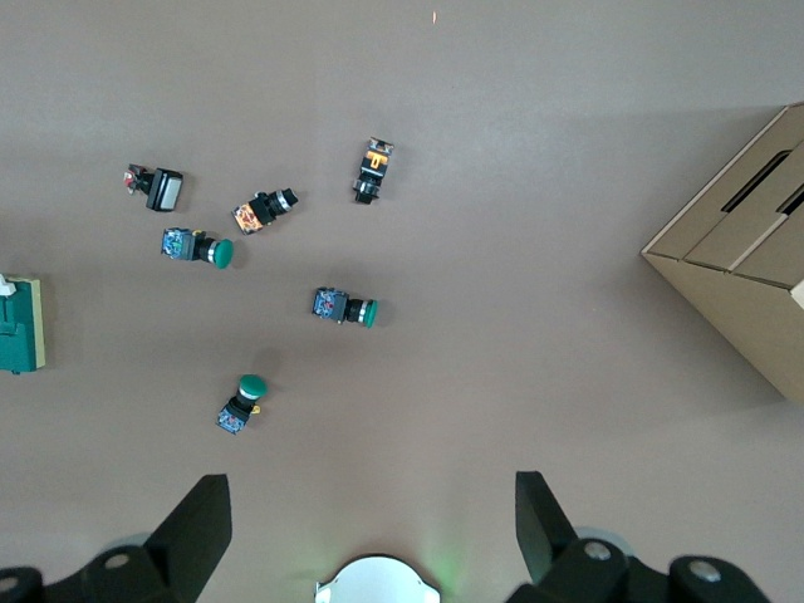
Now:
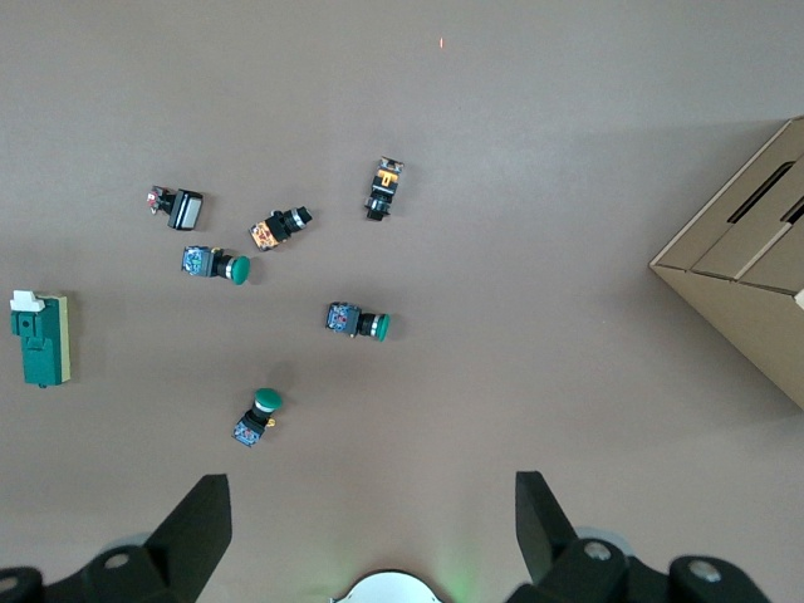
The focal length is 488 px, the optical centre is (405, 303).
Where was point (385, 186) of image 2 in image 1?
[374, 168]
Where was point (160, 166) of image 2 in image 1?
[137, 143]
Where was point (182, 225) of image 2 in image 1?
[161, 206]
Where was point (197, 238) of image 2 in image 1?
[178, 219]
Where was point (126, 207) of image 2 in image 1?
[101, 186]
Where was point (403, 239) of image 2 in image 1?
[392, 223]
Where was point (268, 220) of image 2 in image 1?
[252, 202]
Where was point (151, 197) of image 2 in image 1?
[128, 176]
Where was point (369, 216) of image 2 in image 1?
[358, 199]
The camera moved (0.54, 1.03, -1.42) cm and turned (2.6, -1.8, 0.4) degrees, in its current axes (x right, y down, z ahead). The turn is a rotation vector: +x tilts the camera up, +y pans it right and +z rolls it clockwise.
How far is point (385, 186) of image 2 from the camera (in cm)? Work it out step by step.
Same point in image 1: (374, 168)
Lens distortion: small
Corrected for the turn = (374, 168) rotated by (-2.6, 1.8, -0.4) degrees = (389, 192)
Disparity in y = 192 - 186 = 6 px, too small to triangulate
Depth by eye ≈ 59.2 cm
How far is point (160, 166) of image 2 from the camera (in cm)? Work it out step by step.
Same point in image 1: (137, 143)
Lens distortion: small
Corrected for the turn = (137, 143) rotated by (-2.6, 1.8, -0.4) degrees = (159, 171)
Disparity in y = 171 - 166 = 5 px, too small to triangulate
Depth by eye ≈ 62.7 cm
